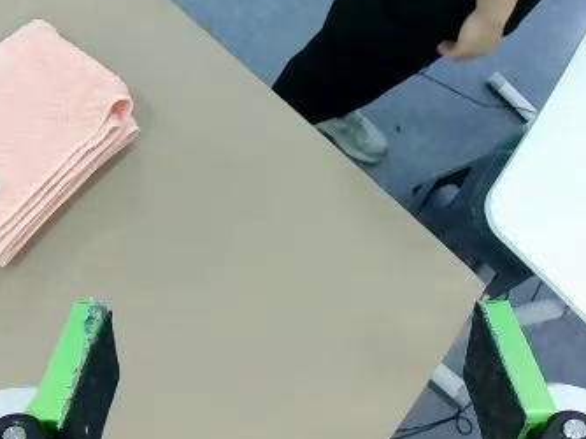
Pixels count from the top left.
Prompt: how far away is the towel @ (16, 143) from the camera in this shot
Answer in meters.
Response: 0.668

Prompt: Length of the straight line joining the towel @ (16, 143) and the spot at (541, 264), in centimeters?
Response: 74.4

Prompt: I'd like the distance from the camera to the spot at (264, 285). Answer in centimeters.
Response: 77.1

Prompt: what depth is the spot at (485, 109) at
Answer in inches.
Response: 83.2

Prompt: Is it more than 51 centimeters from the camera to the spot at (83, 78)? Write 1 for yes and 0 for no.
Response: 1

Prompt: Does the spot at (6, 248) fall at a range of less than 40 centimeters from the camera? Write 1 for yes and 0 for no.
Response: 0

